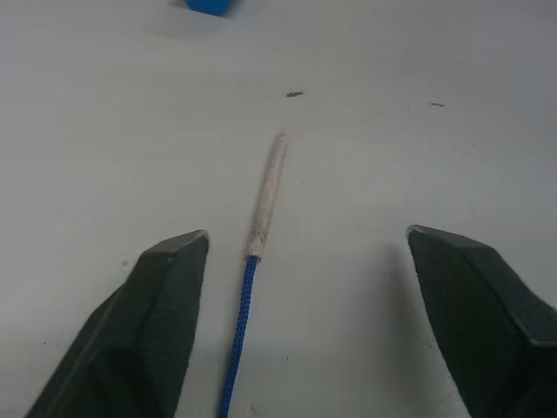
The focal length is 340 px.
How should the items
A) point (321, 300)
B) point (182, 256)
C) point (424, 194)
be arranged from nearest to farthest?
1. point (182, 256)
2. point (321, 300)
3. point (424, 194)

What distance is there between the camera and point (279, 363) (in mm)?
90

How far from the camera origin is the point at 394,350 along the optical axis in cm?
9.1

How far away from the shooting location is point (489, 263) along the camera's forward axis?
2.74 inches

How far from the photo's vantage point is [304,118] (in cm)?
13.6

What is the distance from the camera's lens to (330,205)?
0.379 ft

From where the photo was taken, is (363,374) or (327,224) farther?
(327,224)

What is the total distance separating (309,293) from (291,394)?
26mm

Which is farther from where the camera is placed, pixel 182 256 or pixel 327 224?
pixel 327 224

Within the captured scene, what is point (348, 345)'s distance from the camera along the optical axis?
92 mm

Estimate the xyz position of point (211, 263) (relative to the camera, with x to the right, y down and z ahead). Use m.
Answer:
(-0.020, 0.016, 0.102)

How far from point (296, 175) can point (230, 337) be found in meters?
0.058

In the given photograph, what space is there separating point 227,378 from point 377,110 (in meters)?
0.114

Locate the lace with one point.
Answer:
(242, 321)

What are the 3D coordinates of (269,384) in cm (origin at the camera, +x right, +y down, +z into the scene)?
(-0.3, 4.5, 8.7)

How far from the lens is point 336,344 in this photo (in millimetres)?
92

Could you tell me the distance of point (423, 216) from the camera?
4.56 inches
